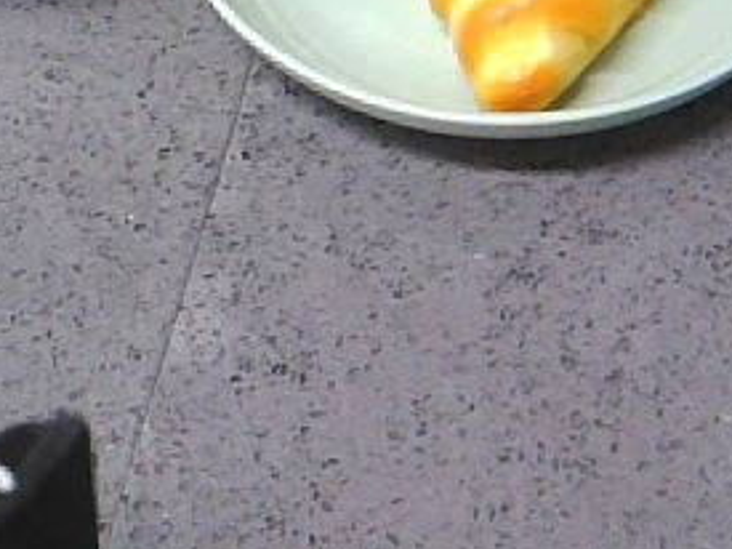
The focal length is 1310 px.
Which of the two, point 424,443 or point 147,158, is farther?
point 147,158

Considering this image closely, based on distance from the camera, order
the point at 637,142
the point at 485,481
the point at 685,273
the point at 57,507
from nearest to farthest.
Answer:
1. the point at 57,507
2. the point at 485,481
3. the point at 685,273
4. the point at 637,142

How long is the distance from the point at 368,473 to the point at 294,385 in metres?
0.029

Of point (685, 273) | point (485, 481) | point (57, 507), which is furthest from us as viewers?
point (685, 273)

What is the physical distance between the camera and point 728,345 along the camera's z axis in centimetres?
31.1

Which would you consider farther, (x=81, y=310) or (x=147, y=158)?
(x=147, y=158)

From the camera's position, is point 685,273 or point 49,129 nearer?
point 685,273

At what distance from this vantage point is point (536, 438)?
11.92 inches

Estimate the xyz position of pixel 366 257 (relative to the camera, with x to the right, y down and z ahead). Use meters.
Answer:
(0.000, -0.004, 0.333)

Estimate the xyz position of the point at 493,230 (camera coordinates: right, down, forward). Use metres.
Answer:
(0.033, -0.011, 0.334)

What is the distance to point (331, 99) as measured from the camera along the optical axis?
1.187 feet

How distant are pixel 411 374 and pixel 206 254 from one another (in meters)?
0.063

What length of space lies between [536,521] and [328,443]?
50mm

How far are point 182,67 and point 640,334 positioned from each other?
0.495 feet

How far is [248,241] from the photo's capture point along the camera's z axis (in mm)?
339

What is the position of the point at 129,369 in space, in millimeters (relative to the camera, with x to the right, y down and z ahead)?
(-57, 22, 322)

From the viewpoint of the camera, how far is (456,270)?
1.079 ft

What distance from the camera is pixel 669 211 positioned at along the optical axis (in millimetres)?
332

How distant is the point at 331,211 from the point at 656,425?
0.326 feet

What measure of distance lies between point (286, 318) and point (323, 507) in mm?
50

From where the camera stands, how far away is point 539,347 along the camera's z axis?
1.034 feet

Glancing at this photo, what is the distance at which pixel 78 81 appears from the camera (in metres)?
0.373

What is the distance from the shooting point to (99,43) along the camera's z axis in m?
0.380
